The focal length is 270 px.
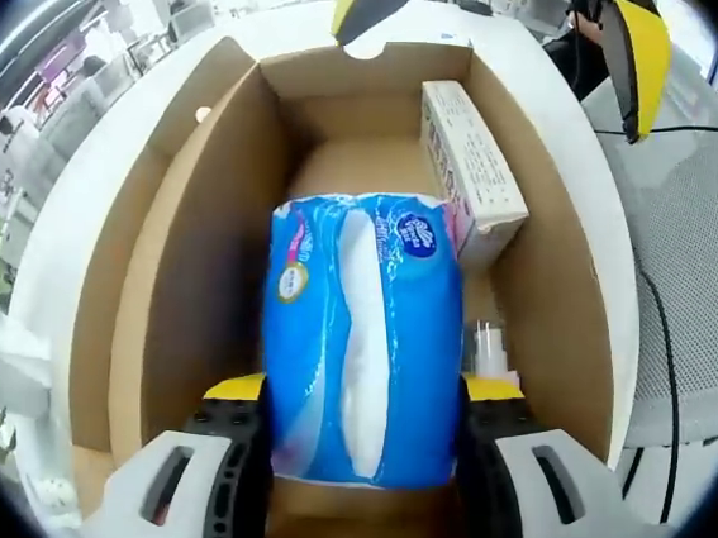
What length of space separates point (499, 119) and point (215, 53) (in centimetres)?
20.2

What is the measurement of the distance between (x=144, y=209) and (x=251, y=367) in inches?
7.17

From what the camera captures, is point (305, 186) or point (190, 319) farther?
point (305, 186)

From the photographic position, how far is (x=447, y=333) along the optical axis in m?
0.10

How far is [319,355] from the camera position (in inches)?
3.71

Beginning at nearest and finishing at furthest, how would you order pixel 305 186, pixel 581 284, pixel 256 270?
1. pixel 581 284
2. pixel 256 270
3. pixel 305 186

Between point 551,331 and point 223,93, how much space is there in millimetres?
261

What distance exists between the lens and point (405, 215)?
0.377ft

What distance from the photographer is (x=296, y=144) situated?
0.21 meters

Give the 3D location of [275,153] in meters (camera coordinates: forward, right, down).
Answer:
(0.174, -0.060, -0.083)

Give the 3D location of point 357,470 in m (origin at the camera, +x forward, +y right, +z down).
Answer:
(0.080, 0.000, 0.075)

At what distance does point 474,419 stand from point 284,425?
6.9 centimetres

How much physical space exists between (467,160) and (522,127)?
35mm

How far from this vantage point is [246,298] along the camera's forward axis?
0.14 meters

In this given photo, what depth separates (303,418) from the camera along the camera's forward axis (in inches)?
3.44

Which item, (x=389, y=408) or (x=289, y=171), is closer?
(x=389, y=408)

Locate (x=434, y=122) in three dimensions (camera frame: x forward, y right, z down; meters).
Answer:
(0.140, 0.046, -0.088)

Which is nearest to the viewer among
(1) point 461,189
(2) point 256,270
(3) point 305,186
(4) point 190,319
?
(4) point 190,319

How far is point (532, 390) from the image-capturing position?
0.10 meters

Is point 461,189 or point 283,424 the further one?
point 461,189

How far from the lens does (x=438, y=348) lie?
0.10 m

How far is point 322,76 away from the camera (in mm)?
151

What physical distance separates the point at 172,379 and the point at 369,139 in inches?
8.33
